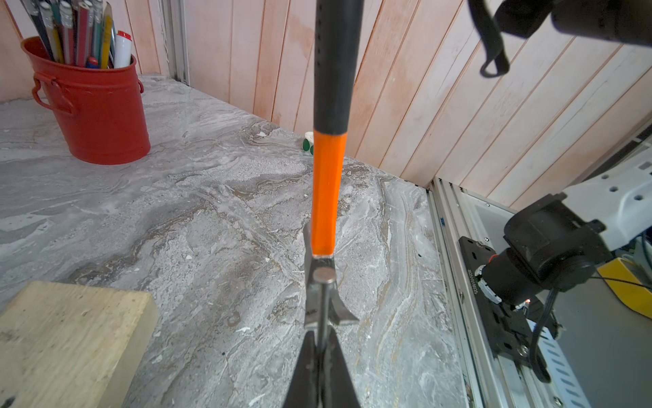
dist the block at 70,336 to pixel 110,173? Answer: About 22.3cm.
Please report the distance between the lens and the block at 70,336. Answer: Estimated at 15.0cm.
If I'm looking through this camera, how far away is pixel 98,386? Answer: Close to 13.7cm.
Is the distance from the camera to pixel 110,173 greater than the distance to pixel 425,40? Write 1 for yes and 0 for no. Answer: 0
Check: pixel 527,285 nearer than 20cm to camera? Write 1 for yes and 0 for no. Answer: 0
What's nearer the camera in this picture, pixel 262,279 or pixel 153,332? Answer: Pixel 153,332, by the look of it.
